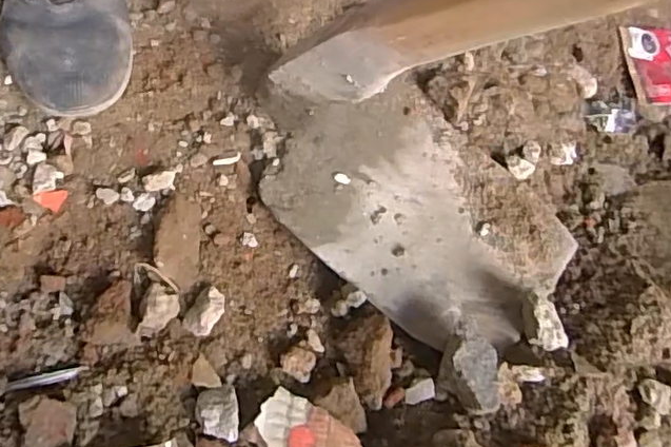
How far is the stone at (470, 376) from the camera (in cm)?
42.8
